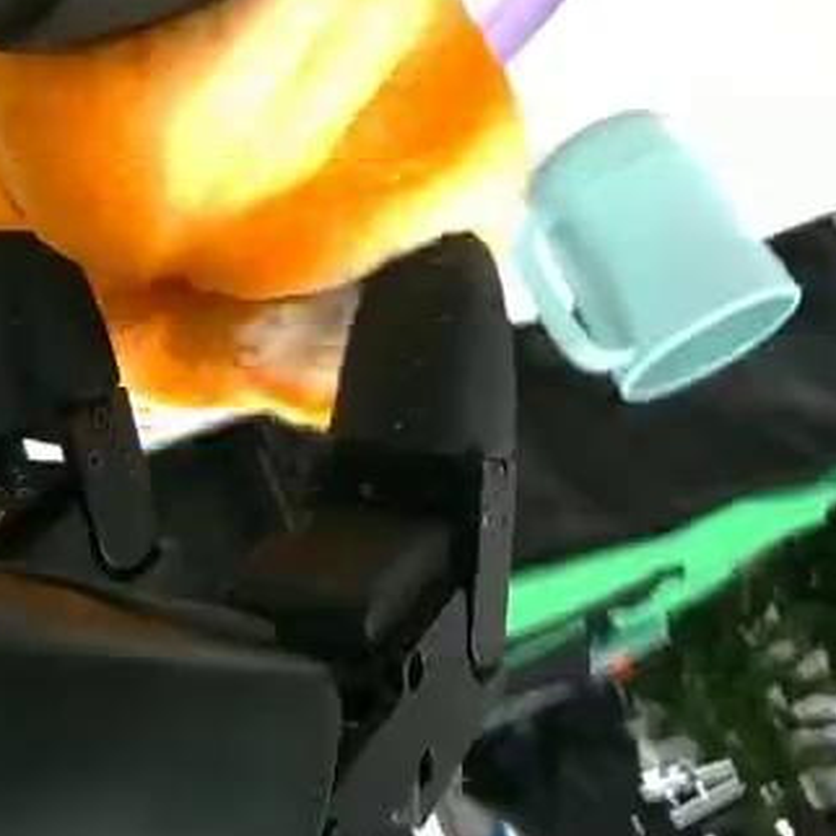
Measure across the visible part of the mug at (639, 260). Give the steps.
True span ≈ 9.5 cm
Opposite edges: (546, 333), (726, 193)
Apparent span = √((726 - 546)² + (333 - 193)²) = 228 px
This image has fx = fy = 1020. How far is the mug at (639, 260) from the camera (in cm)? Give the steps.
Depth = focal length × true span / apparent span = 1020 × 9.5 / 228 = 42.5 cm
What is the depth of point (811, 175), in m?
0.562
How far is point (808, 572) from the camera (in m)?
3.476
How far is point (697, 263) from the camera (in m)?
0.397
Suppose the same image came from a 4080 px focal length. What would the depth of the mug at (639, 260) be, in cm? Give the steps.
Depth = focal length × true span / apparent span = 4080 × 9.5 / 228 = 170.0 cm
